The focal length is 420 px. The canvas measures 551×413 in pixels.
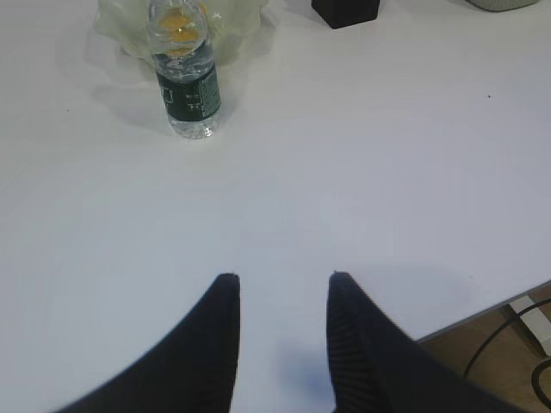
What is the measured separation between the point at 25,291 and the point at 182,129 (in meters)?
0.21

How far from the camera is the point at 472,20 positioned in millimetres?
619

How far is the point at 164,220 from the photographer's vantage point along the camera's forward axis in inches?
15.90

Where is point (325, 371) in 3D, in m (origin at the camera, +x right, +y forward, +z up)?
(0.036, 0.319, -0.134)

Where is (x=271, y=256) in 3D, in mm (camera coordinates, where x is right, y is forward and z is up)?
(-4, 378, -57)

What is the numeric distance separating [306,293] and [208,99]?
218 millimetres

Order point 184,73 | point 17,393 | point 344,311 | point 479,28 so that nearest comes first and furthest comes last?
1. point 344,311
2. point 17,393
3. point 184,73
4. point 479,28

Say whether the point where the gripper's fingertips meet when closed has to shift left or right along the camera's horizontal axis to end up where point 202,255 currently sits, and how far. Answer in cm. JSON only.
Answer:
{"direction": "left", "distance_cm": 6.8}

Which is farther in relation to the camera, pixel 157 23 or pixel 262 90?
pixel 262 90

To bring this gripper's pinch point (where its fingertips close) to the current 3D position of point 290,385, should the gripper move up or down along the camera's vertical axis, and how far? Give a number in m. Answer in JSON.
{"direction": "down", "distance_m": 0.110}

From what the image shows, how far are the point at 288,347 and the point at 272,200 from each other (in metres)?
0.14

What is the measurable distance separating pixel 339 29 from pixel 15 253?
487mm

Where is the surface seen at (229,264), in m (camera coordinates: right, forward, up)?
(-0.041, 0.374, -0.064)

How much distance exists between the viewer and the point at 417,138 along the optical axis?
1.540 feet

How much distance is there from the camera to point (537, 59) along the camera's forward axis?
55.8cm

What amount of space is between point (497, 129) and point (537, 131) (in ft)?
0.14

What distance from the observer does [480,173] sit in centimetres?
43.7

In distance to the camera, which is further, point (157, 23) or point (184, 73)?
point (184, 73)

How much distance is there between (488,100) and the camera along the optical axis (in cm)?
50.9

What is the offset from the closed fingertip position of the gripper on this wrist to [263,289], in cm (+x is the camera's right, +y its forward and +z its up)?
(-1.3, 23.9, -5.0)

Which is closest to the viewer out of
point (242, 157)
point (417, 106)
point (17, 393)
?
point (17, 393)

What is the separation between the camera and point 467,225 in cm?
39.8

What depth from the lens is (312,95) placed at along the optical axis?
0.52m

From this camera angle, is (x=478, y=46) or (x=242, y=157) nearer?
(x=242, y=157)

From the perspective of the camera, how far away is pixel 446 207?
41.1 centimetres

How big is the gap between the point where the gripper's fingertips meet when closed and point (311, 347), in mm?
228

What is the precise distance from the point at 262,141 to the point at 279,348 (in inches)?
8.90
